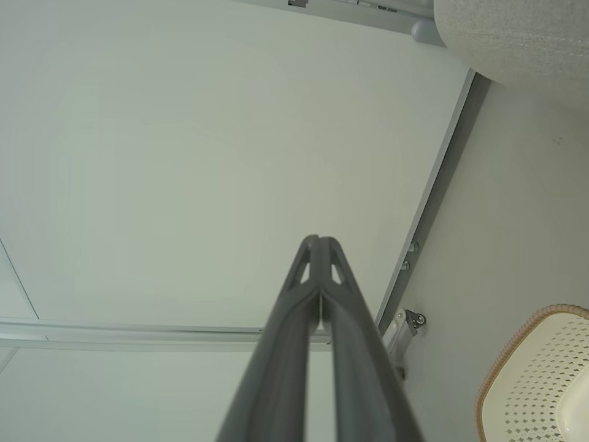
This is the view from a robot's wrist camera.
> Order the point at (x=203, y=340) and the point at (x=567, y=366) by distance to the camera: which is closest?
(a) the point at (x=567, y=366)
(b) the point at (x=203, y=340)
(a) the point at (x=567, y=366)
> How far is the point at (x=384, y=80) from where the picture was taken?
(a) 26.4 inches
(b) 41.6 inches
(a) 26.4 inches
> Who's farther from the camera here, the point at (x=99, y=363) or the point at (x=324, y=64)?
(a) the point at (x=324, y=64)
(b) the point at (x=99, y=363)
(b) the point at (x=99, y=363)
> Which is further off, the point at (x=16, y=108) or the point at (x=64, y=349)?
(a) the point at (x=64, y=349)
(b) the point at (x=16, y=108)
(a) the point at (x=64, y=349)
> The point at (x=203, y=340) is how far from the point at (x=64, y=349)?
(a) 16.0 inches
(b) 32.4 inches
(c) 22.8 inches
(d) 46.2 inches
(a) 16.0 inches
